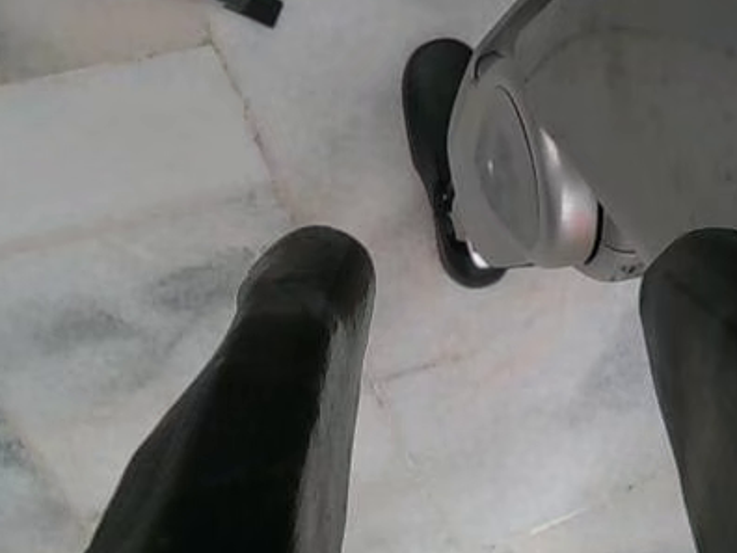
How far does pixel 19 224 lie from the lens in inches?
22.42

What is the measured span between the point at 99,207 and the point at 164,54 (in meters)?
0.12

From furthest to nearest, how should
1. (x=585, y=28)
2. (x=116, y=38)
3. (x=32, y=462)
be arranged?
(x=32, y=462) > (x=116, y=38) > (x=585, y=28)

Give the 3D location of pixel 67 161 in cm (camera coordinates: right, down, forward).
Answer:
(-21.5, -8.3, 55.7)

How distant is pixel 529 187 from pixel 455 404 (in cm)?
39.8

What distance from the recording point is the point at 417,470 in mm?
623

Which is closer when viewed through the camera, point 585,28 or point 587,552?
point 585,28

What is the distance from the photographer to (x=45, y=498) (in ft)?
2.06

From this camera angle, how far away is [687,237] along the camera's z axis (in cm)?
9.2

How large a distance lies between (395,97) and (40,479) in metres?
0.41

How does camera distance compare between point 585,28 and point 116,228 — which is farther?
point 116,228

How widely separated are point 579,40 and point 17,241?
0.50 metres

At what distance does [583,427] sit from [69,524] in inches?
16.74

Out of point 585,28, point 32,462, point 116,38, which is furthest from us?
point 32,462

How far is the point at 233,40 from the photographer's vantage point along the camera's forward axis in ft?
1.75

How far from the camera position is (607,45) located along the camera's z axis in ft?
0.51

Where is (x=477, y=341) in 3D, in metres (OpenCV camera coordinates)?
(0.089, 0.053, 0.594)

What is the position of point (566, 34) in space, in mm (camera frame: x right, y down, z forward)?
(51, -62, 183)

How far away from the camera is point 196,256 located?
0.58 meters

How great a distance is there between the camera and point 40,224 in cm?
57.0

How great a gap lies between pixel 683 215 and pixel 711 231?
0.120 ft

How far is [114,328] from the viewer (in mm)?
591

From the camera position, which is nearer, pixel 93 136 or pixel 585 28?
pixel 585 28
